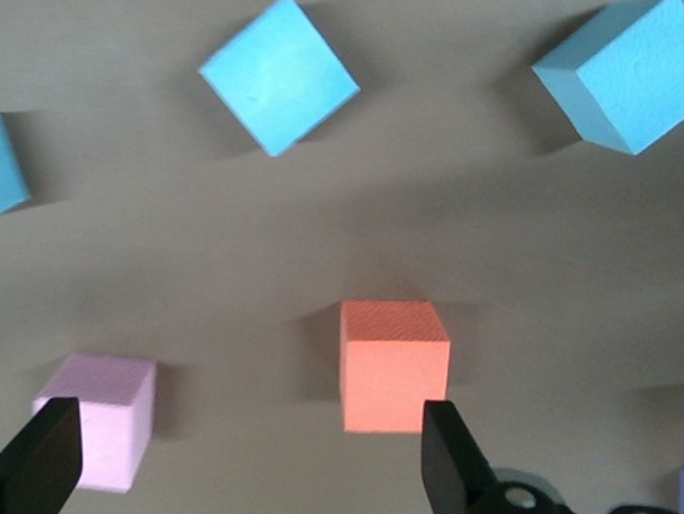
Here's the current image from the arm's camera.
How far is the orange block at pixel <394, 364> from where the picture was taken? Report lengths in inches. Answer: 13 inches.
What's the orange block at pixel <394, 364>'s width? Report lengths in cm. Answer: 6 centimetres.
